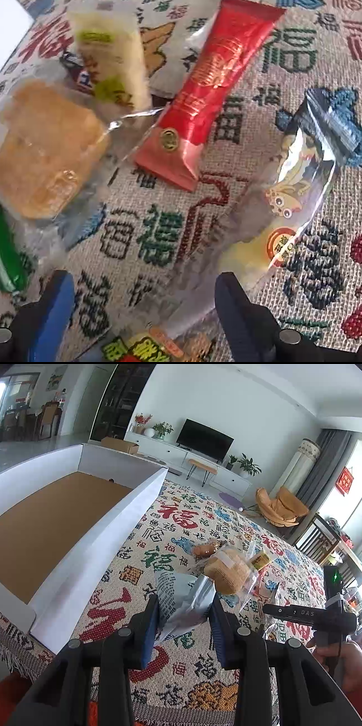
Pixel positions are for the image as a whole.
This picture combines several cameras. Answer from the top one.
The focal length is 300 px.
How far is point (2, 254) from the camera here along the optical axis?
16.7 cm

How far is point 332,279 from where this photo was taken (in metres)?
0.124

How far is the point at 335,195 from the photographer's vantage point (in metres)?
0.142

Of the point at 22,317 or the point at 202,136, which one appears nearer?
the point at 22,317

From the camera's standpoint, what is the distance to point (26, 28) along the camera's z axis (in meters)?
0.353

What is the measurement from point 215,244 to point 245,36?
0.387 feet

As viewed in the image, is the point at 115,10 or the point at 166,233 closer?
the point at 115,10

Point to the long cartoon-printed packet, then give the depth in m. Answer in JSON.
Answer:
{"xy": [280, 214], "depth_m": 0.128}

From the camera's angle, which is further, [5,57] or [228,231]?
[5,57]

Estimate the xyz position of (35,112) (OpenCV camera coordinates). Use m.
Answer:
(-0.082, -0.040, 0.154)

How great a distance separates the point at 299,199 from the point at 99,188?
12.2 cm

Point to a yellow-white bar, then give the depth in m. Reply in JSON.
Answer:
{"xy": [110, 53], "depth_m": 0.127}

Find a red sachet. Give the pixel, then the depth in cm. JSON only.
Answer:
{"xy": [217, 88], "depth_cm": 15.8}

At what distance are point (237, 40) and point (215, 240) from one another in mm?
112

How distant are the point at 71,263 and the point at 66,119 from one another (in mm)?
87

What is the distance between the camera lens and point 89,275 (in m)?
0.163

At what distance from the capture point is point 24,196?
0.148 meters

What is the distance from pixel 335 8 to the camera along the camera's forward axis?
19.9 cm

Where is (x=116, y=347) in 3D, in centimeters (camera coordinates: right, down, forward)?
(-2.9, 8.1, 12.6)

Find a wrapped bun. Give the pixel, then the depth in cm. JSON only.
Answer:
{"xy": [42, 150], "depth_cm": 14.7}

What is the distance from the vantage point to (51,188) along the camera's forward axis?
0.471ft
